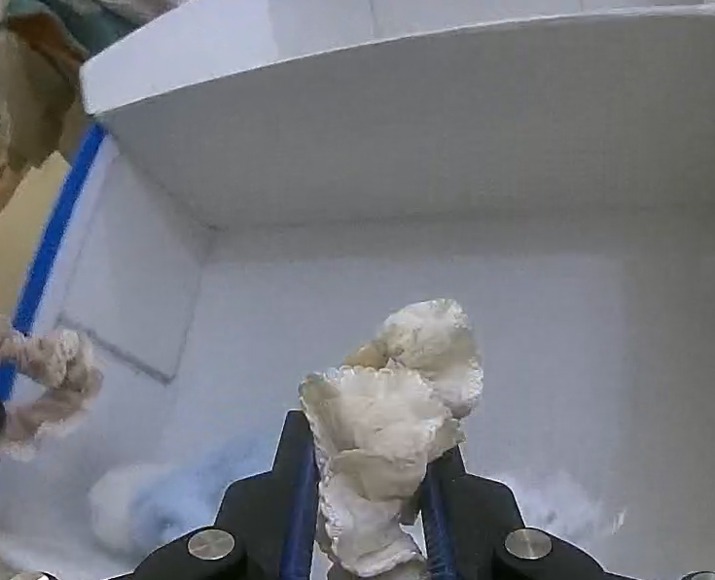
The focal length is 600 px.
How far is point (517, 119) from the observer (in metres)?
0.247

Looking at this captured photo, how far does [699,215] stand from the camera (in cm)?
26.3

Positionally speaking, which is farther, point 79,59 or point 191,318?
point 79,59

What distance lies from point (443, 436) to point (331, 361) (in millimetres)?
214

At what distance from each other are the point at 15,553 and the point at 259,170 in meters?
0.230

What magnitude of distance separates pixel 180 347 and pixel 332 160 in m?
0.154

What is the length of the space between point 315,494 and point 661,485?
0.621ft

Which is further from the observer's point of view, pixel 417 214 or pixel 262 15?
pixel 262 15

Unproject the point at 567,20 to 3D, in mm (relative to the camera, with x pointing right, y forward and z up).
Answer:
(77, 195, 99)

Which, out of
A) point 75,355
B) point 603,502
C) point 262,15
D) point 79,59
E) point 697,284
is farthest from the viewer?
point 79,59

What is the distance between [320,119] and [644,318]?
0.179 m

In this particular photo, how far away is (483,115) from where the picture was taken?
0.821ft

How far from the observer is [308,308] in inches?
13.31

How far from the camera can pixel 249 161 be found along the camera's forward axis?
31.6 cm

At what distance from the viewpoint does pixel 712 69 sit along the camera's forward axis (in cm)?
19.2

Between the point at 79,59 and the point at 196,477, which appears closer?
the point at 196,477

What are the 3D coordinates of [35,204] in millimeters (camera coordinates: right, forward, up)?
(-1096, 1812, 286)

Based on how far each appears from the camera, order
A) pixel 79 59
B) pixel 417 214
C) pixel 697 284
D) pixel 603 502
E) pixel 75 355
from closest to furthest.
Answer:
pixel 75 355, pixel 603 502, pixel 697 284, pixel 417 214, pixel 79 59

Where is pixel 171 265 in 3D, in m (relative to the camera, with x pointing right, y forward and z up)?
(-0.115, 0.360, 0.015)

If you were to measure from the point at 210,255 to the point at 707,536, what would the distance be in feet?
1.087

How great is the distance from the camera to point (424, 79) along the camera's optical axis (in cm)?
23.9

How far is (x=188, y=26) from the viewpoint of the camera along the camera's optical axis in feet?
1.237

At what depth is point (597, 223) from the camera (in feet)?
0.939
